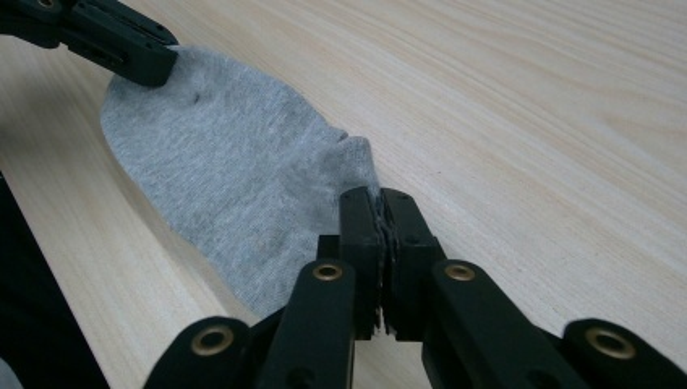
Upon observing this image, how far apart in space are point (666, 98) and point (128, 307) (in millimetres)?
273

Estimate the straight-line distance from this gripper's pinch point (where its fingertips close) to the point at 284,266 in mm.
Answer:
45

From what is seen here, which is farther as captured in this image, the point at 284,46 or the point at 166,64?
the point at 284,46

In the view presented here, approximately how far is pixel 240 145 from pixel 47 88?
16.2 centimetres

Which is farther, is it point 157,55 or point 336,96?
point 336,96

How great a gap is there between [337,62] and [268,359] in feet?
0.623

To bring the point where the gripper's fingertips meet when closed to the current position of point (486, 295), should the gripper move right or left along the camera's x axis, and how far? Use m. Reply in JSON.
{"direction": "right", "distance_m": 0.017}

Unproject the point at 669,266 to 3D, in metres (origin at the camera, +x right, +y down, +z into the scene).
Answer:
(0.129, 0.029, 0.138)

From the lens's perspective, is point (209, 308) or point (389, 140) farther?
point (389, 140)

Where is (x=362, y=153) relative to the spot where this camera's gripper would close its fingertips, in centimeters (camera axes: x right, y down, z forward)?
(-0.2, -2.2, 2.1)

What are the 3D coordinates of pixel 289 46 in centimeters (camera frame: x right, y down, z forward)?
(-3.4, -9.3, 22.1)

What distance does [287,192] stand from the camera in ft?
0.501

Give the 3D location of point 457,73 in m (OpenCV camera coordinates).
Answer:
(0.064, -0.067, 0.196)

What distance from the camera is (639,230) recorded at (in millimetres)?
145

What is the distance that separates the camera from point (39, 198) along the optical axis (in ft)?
0.609

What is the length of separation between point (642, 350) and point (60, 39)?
8.21 inches

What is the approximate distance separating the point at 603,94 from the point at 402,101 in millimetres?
102

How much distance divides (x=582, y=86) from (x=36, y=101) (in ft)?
1.056

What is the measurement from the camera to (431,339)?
0.239ft

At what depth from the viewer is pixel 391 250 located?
83mm

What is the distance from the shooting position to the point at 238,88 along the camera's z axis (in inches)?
6.70

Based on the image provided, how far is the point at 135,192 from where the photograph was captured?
181 mm

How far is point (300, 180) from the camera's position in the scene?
15.3cm

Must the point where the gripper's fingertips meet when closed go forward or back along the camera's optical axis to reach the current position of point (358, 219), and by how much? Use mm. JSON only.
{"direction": "back", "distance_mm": 24}

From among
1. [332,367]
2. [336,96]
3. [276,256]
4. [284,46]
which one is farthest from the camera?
[284,46]

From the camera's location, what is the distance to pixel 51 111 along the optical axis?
0.216 m

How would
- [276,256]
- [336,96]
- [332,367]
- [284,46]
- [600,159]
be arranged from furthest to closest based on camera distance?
[284,46]
[336,96]
[600,159]
[276,256]
[332,367]
